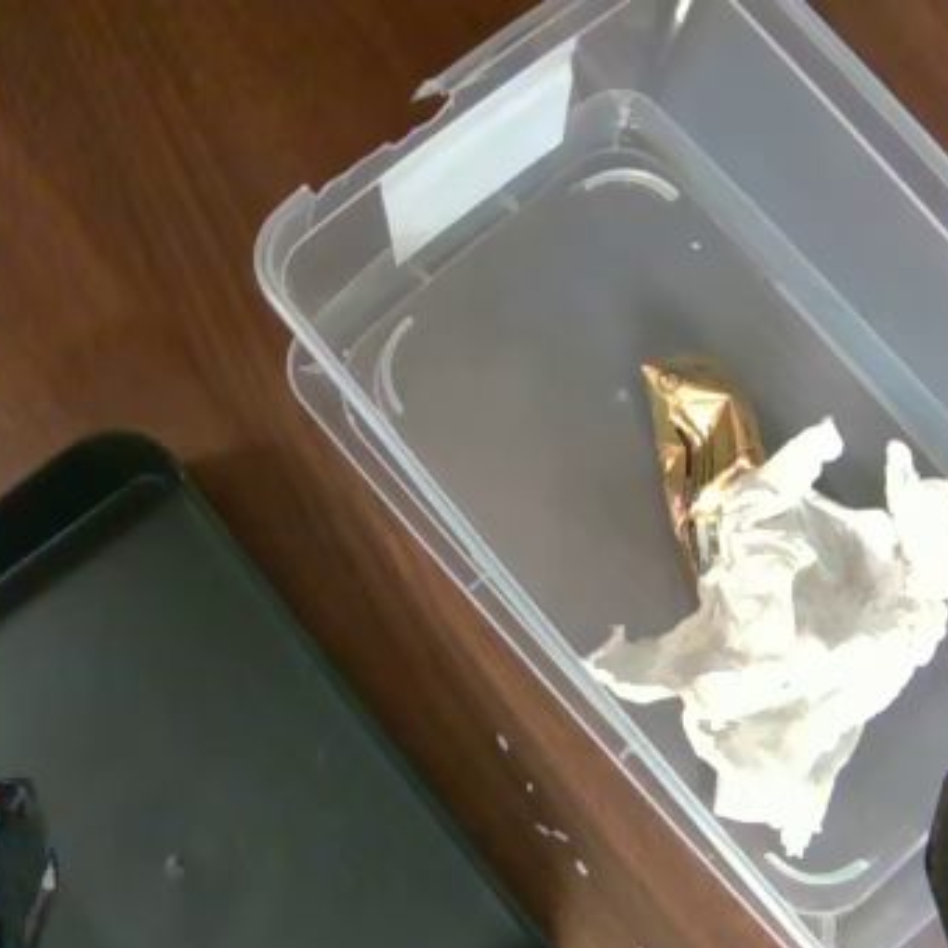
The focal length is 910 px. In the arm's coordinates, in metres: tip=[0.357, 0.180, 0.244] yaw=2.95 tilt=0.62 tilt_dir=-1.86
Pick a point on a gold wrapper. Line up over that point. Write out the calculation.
Gold wrapper: pixel (704, 419)
Spot straight below the gripper: (449, 696)
Gap right in the picture ≈ 0.091 m
Gap up in the picture ≈ 0.102 m
Picture right, in the arm's axes = (cos(yaw), sin(yaw)) = (cos(2.95), sin(2.95)) = (-0.982, 0.190)
Picture up, in the arm's axes = (-sin(yaw), cos(yaw)) = (-0.190, -0.982)
Move = gap right × picture right + gap up × picture up = 0.091 × (-0.982, 0.190) + 0.102 × (-0.190, -0.982) = (-0.109, -0.083) m
Target = tip + move = (0.357, 0.180) + (-0.109, -0.083) = (0.248, 0.097) m
Length of the move = √((-0.109)² + (-0.083)²) = 0.137 m
Already lined up (within 0.02 m)? 0.137 ≥ 0.02, so no
